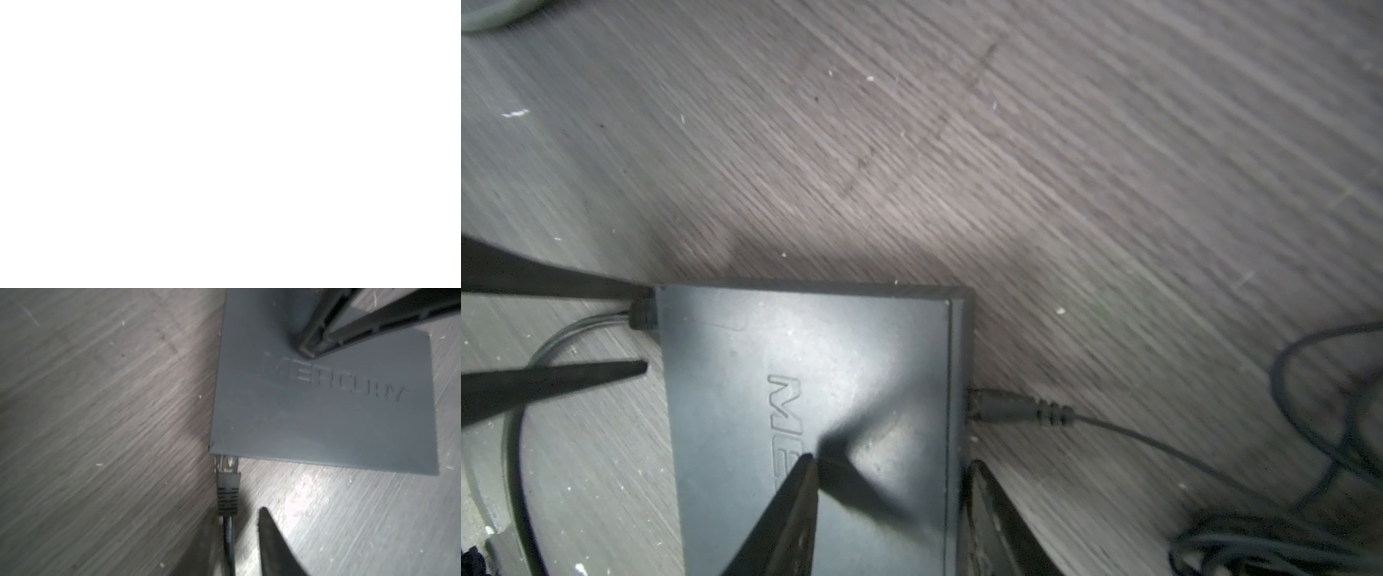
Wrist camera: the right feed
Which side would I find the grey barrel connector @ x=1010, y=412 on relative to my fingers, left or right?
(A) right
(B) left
A

